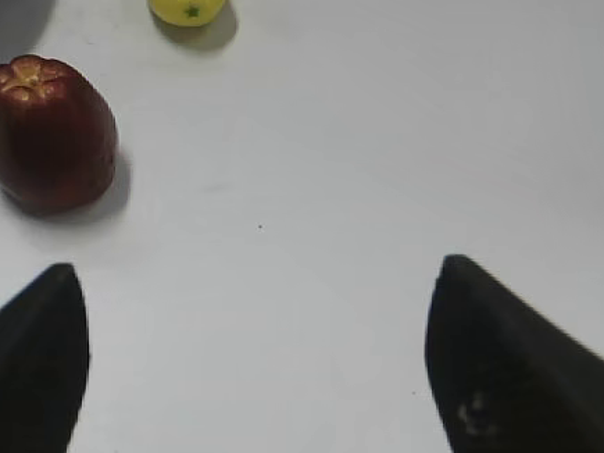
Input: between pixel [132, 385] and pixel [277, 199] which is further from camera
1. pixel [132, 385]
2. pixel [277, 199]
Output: 2.
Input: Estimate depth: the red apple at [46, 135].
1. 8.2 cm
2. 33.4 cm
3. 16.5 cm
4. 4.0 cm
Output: 2.
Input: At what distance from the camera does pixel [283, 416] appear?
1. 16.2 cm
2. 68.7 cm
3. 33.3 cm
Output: 3.
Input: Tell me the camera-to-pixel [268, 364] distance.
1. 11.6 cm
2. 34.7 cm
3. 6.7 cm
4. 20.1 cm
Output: 2.
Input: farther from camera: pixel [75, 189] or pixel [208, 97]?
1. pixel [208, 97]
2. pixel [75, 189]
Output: 1.
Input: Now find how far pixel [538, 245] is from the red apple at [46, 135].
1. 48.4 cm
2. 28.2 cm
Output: 2.
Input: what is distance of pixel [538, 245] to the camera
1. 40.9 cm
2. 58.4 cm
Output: 1.
